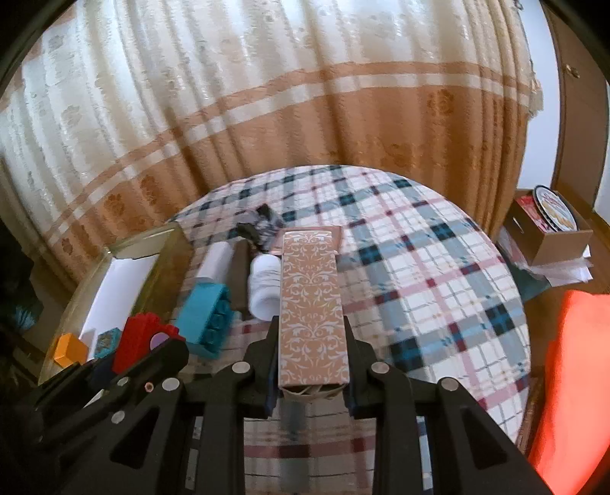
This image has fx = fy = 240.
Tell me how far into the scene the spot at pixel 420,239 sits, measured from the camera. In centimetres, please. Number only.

21.4

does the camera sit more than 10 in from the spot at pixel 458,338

No.

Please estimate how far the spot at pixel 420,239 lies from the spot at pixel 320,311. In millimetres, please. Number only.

169

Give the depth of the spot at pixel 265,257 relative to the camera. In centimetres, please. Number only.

21.5

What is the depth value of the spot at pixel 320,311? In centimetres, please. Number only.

9.0

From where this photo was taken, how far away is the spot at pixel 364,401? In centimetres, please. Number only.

6.6

